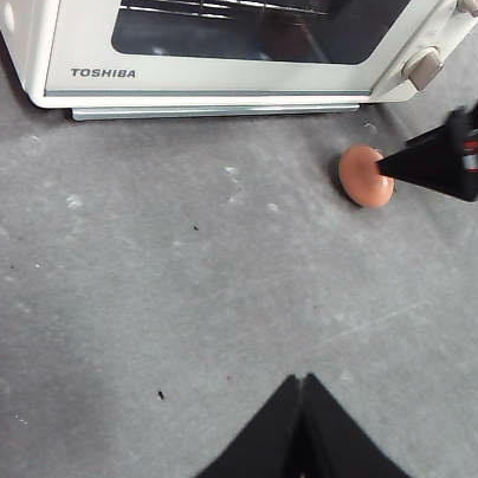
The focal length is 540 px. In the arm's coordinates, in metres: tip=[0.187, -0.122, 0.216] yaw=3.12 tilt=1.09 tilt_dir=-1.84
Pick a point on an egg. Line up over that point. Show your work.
Egg: at (365, 175)
Going straight down, the gripper lands: below the image
Gap right in the image ≈ 0.131 m
Gap up in the image ≈ 0.291 m
Image right, in the arm's axes = (cos(yaw), sin(yaw)) = (cos(3.12), sin(3.12)) = (-1.000, 0.022)
Image up, in the arm's axes = (-sin(yaw), cos(yaw)) = (-0.022, -1.000)
Move = gap right · image right + gap up · image up = 0.131 · (-1.000, 0.022) + 0.291 · (-0.022, -1.000) = (-0.137, -0.288) m
Target = tip + move = (0.187, -0.122) + (-0.137, -0.288) = (0.050, -0.410) m
Distance to move = √((-0.137)² + (-0.288)²) = 0.319 m
Already lined up (within 0.02 m)? 0.319 ≥ 0.02, so no
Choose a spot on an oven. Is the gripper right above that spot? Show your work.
Oven: at (92, 76)
Going straight down, the gripper lands: below the image
Gap right in the image ≈ -0.088 m
Gap up in the image ≈ 0.249 m
Image right, in the arm's axes = (cos(yaw), sin(yaw)) = (cos(3.12), sin(3.12)) = (-1.000, 0.022)
Image up, in the arm's axes = (-sin(yaw), cos(yaw)) = (-0.022, -1.000)
Move = gap right · image right + gap up · image up = -0.088 · (-1.000, 0.022) + 0.249 · (-0.022, -1.000) = (0.083, -0.251) m
Target = tip + move = (0.187, -0.122) + (0.083, -0.251) = (0.270, -0.373) m
Distance to move = √(0.083² + (-0.251)²) = 0.264 m
Lined up (within 0.02 m)? 0.264 ≥ 0.02, so no
